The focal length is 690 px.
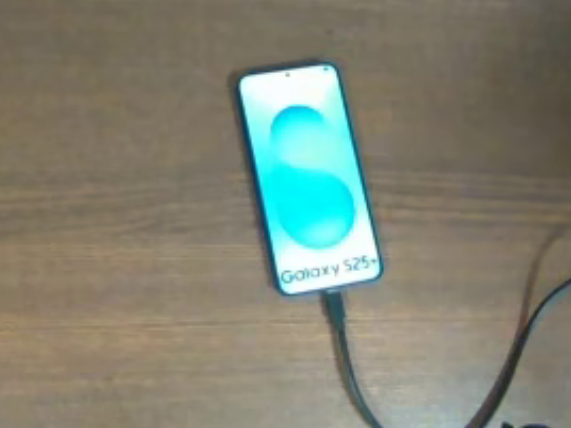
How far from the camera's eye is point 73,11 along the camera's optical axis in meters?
0.48

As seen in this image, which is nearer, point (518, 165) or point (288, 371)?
point (288, 371)

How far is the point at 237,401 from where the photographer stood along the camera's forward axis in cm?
46.0

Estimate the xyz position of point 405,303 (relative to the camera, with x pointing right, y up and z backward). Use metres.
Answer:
(0.082, -0.063, -0.503)

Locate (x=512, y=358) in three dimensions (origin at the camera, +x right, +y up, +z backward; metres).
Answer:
(0.158, -0.103, -0.516)

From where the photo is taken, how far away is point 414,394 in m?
0.49

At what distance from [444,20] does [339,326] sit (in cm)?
25.0

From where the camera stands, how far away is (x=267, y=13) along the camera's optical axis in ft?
1.69

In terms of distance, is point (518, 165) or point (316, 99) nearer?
point (316, 99)

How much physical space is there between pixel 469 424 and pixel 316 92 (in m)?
0.26

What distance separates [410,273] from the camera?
507 millimetres

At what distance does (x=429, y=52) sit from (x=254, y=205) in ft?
0.60

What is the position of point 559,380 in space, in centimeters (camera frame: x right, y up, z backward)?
(19.2, -11.8, -52.3)

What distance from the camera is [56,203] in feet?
1.48

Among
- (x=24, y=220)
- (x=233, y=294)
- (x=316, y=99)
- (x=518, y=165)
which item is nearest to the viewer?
(x=24, y=220)

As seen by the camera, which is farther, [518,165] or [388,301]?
[518,165]

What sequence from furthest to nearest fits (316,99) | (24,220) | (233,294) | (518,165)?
1. (518,165)
2. (316,99)
3. (233,294)
4. (24,220)

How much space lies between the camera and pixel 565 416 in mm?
520

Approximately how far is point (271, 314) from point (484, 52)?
0.861ft

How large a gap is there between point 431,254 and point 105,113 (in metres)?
0.25

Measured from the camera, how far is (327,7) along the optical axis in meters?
0.53

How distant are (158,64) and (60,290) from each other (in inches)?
6.80

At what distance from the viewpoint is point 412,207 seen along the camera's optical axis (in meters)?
0.52
